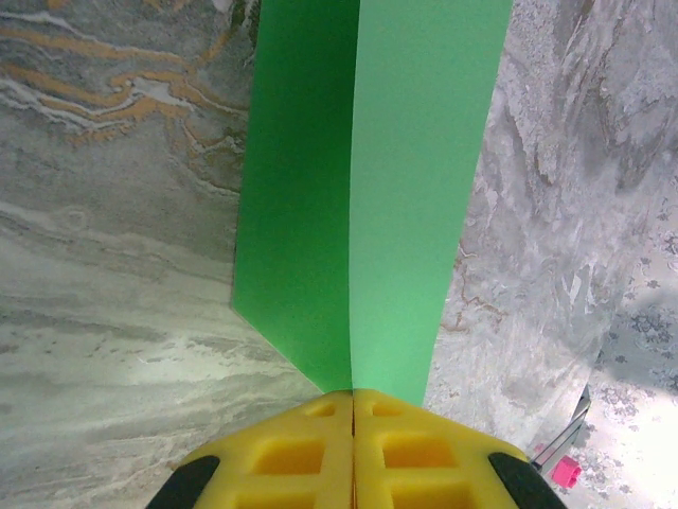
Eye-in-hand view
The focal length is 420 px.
What's the z-distance of the point at (68, 95) from the camera? [centimeters] Leave out the unit.

6.7

How far does the camera sit from the point at (594, 39)? [centimeters] Leave out the unit.

20.1

Please compute the straight-line distance between the point at (165, 262) and the point at (68, 95). [centimeters] Leave out the unit.

3.5

Could you estimate how far the point at (34, 293) is from the camera? [centimeters] Leave out the unit.

7.3

Tell me the distance between the camera and the point at (196, 276). [centimeters] Leave out the unit.

9.4

camera to the point at (165, 262) distance pls
[centimeters] Leave out the unit.

8.8

